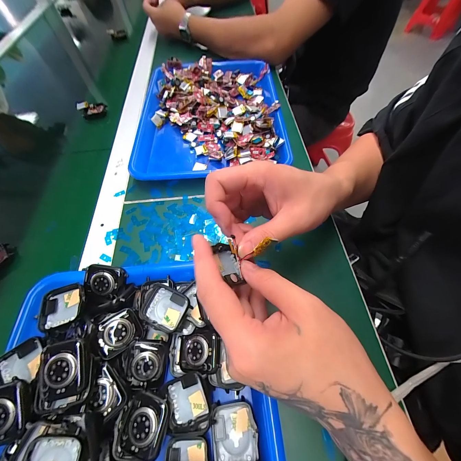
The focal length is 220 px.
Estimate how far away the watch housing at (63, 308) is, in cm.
21.9
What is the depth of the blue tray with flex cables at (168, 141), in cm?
41.0
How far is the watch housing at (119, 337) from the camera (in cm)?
21.3
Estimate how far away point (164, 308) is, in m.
0.215
